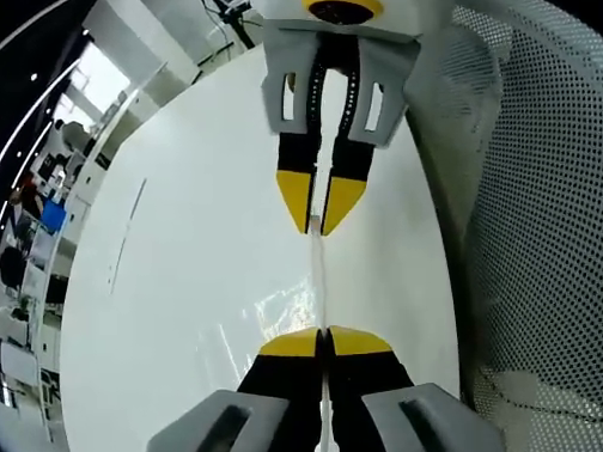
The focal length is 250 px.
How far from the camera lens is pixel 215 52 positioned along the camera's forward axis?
3.776 meters

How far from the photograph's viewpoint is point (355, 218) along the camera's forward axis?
23.2 cm

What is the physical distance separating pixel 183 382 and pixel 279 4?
350mm

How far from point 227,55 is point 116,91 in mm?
2214

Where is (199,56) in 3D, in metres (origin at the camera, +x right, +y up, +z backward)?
(-2.050, 3.212, -3.816)

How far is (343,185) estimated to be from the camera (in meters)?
0.155

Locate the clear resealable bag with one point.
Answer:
(317, 282)

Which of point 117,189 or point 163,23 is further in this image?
point 163,23

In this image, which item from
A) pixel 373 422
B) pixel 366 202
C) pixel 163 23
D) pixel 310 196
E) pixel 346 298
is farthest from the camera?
pixel 163 23

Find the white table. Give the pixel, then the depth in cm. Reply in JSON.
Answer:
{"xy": [192, 282], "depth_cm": 30.1}

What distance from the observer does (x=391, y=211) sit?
0.218 metres

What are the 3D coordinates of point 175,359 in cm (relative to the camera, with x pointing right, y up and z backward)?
(-16.2, -17.0, -26.2)

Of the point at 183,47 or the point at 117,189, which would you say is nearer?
the point at 117,189

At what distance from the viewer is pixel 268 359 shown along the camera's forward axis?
8.2cm

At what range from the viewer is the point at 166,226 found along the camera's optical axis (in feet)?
1.280

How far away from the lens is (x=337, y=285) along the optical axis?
213 mm

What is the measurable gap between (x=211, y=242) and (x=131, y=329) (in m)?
0.233

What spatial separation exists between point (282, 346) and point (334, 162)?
107mm

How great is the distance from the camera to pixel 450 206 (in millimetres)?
202
